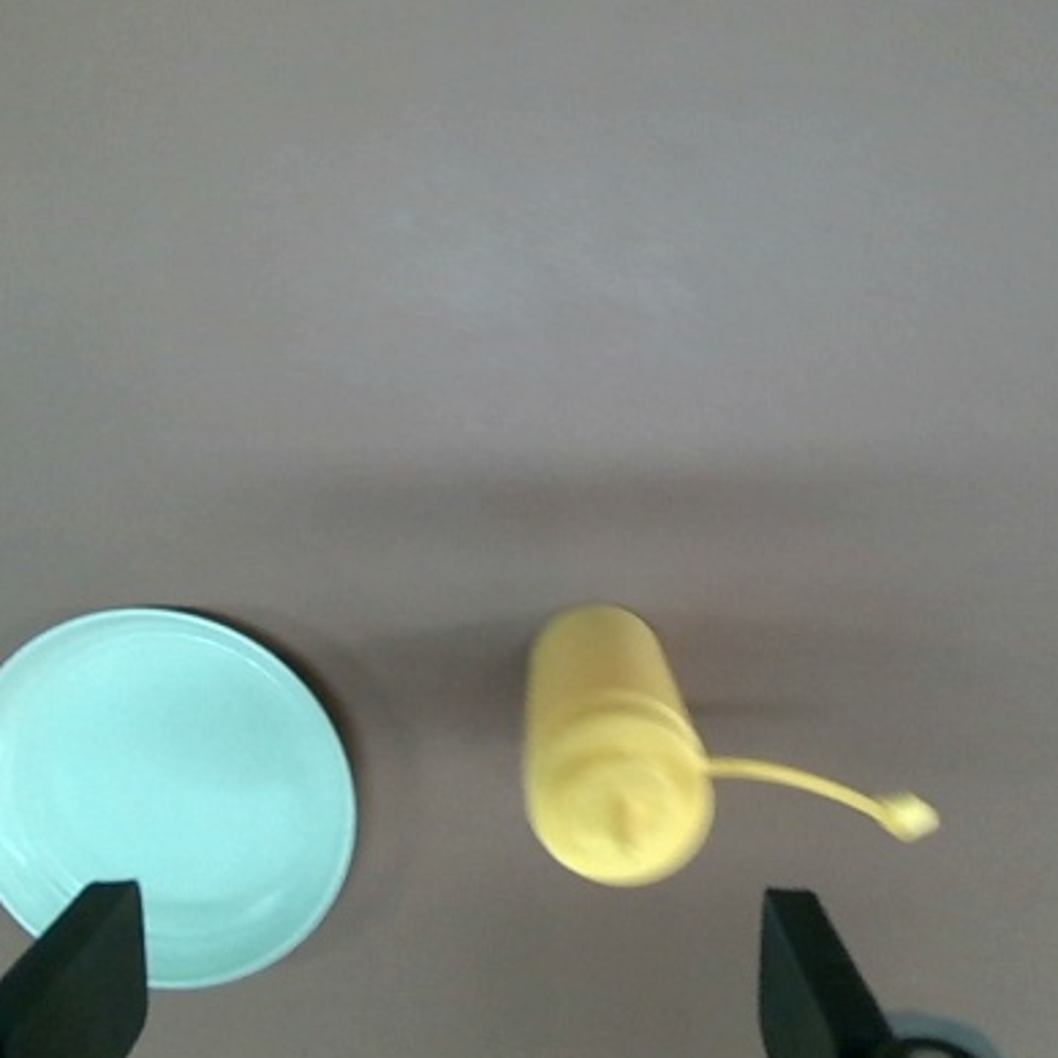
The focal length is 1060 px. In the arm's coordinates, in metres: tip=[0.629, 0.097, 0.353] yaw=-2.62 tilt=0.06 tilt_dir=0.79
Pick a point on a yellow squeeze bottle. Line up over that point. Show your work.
Yellow squeeze bottle: at (618, 771)
Where the gripper would land: (541, 559)
Error right in the image ~ 0.031 m
Error up in the image ~ -0.045 m
Image right, in the arm's axes = (cos(yaw), sin(yaw)) = (cos(-2.62), sin(-2.62)) = (-0.867, -0.498)
Image up, in the arm's axes = (-sin(yaw), cos(yaw)) = (0.498, -0.867)
Move = error right * image right + error up * image up = 0.031 * (-0.867, -0.498) + (-0.045) * (0.498, -0.867) = (-0.049, 0.024) m
Target = tip + move = (0.629, 0.097) + (-0.049, 0.024) = (0.580, 0.121) m
Length of the move = sqrt((-0.049)**2 + 0.024**2) = 0.055 m
Lined up before the move (within 0.02 m)? 0.055 >= 0.02, so no
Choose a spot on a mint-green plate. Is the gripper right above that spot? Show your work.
Mint-green plate: at (148, 746)
Where the gripper would land: (541, 559)
Error right in the image ~ -0.202 m
Error up in the image ~ -0.094 m
Image right, in the arm's axes = (cos(yaw), sin(yaw)) = (cos(-2.62), sin(-2.62)) = (-0.867, -0.498)
Image up, in the arm's axes = (-sin(yaw), cos(yaw)) = (0.498, -0.867)
Move = error right * image right + error up * image up = -0.202 * (-0.867, -0.498) + (-0.094) * (0.498, -0.867) = (0.128, 0.182) m
Target = tip + move = (0.629, 0.097) + (0.128, 0.182) = (0.757, 0.279) m
Length of the move = sqrt(0.128**2 + 0.182**2) = 0.223 m
Lined up (within 0.02 m)? 0.223 >= 0.02, so no
